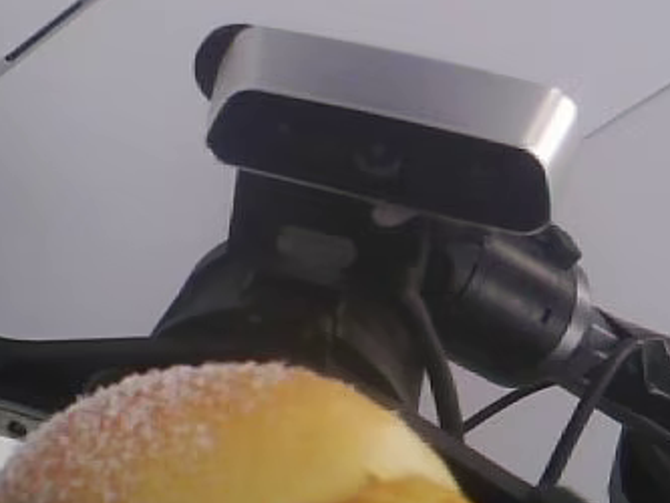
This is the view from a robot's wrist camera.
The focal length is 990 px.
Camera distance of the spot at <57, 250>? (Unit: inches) 40.1 inches from the camera.
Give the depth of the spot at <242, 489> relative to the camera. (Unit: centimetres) Somewhere near 10.8 centimetres.
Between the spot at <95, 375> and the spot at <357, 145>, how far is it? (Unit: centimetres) Estimated: 8.2 centimetres.
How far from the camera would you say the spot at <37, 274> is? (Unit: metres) I'd estimate 1.028 metres.
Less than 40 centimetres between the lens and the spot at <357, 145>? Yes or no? Yes
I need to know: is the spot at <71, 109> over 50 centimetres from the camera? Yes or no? Yes
